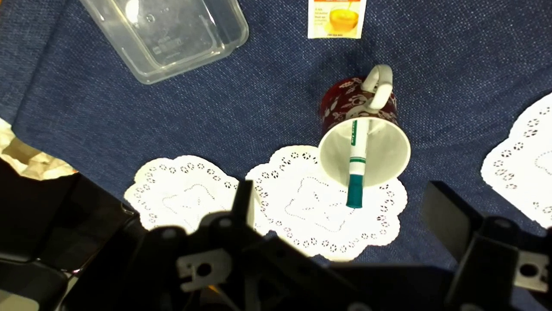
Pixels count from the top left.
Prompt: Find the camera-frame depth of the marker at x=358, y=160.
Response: 33.6 centimeters

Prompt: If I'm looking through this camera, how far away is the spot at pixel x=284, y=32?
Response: 34.1 centimeters

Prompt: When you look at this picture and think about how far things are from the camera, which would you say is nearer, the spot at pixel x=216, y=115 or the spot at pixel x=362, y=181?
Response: The spot at pixel x=362, y=181

